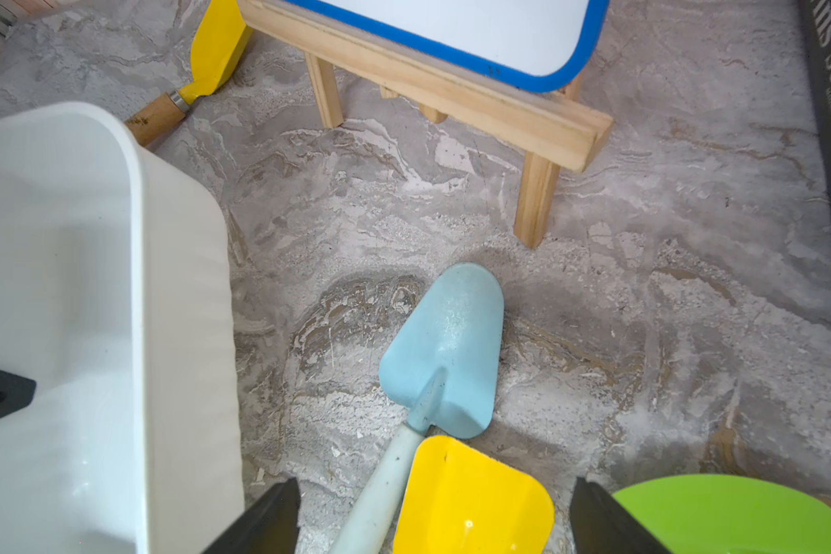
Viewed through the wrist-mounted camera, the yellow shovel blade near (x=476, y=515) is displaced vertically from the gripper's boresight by 8.5 cm down.
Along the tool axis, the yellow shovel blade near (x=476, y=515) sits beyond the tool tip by 5.3 cm.
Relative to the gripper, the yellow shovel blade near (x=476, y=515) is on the right.
